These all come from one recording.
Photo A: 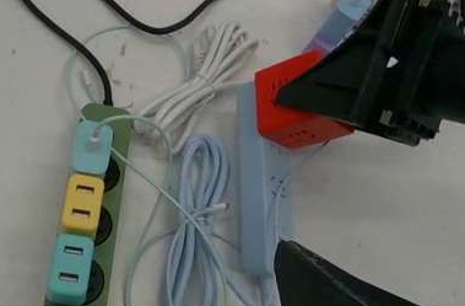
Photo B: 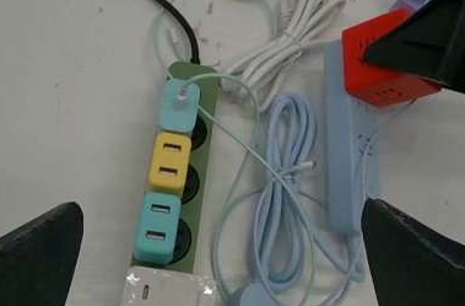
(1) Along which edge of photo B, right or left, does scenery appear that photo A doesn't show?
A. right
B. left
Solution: B
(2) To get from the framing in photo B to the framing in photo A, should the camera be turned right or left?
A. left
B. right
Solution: B
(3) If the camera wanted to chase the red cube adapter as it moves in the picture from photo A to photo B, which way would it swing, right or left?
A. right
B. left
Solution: A
